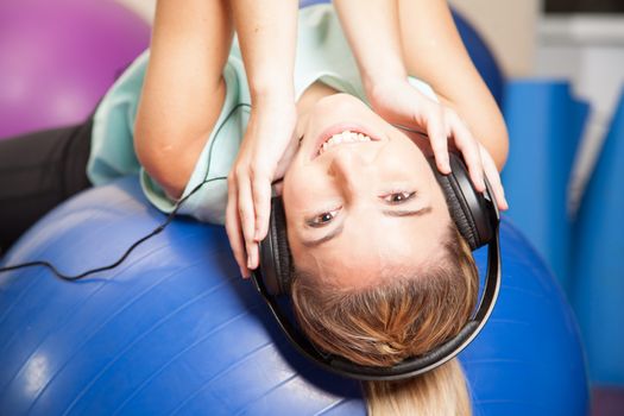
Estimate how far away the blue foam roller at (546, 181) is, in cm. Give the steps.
Edges: (568, 82), (545, 261)
Actual size ≈ 23.0 cm
Apparent size = √((568 - 545)² + (261 - 82)²) = 180 px
Focal length ≈ 1440 px
Depth = focal length · actual size / apparent size = 1440 · 23.0 / 180 = 184.0 cm
